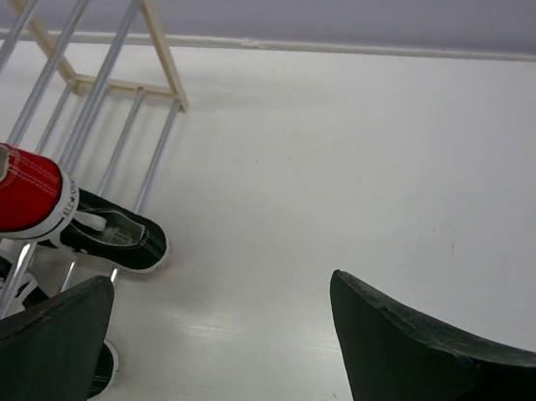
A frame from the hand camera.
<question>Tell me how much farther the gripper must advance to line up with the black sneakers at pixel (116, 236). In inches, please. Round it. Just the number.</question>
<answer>7</answer>
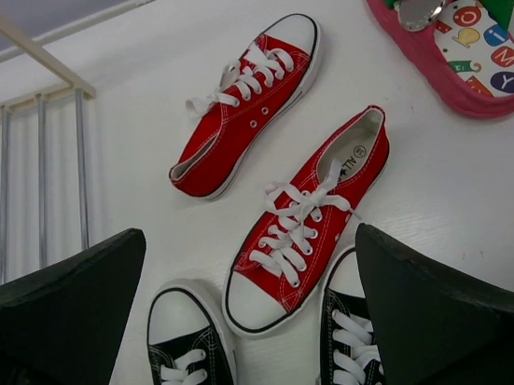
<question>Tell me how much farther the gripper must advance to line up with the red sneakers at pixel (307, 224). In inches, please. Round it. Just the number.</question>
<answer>4</answer>
